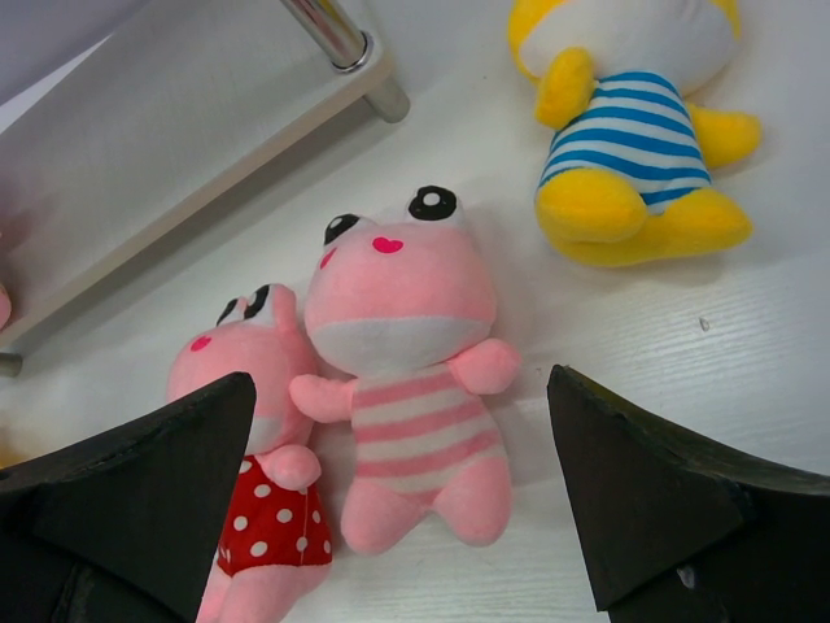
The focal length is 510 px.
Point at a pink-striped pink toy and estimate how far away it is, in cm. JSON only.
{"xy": [402, 297], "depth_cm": 25.1}
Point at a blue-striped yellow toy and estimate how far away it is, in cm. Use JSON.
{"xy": [627, 197], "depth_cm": 22.4}
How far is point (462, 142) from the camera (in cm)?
35.3
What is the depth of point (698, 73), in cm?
26.3
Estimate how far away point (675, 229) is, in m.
0.239
